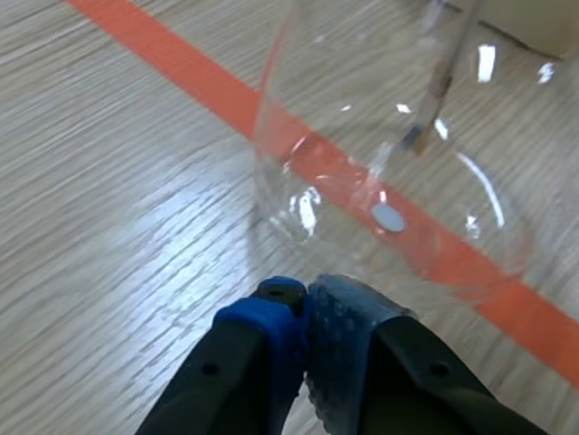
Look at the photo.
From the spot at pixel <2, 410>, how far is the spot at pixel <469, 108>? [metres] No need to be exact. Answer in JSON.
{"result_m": 0.19}
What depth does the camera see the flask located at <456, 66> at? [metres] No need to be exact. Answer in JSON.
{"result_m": 0.26}
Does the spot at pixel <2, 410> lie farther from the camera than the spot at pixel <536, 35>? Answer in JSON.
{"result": false}
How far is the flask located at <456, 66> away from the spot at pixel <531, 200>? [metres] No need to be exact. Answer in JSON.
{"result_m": 0.07}
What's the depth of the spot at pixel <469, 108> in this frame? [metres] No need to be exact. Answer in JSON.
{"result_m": 0.24}
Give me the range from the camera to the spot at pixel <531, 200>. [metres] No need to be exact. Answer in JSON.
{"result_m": 0.22}
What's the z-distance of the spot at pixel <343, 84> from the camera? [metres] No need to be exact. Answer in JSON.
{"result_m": 0.24}
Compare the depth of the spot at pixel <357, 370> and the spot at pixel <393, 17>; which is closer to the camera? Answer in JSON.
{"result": "spot at pixel <357, 370>"}
